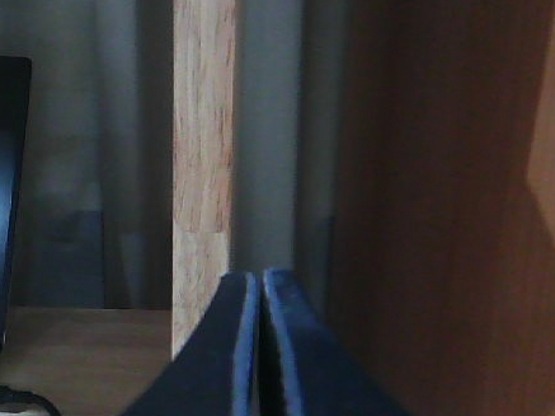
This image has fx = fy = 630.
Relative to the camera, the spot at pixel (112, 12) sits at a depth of 57.0 centimeters.
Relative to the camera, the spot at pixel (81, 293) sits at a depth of 63.8 centimeters.
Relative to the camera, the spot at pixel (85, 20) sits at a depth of 57.5 centimeters.
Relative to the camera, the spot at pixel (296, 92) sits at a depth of 61.6 centimeters.
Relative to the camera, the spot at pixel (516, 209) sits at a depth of 34.4 centimeters.
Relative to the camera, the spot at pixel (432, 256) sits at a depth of 43.8 centimeters.
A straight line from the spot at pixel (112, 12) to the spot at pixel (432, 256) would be 36.2 centimeters long.
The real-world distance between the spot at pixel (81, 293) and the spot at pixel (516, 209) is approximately 44.7 centimeters.
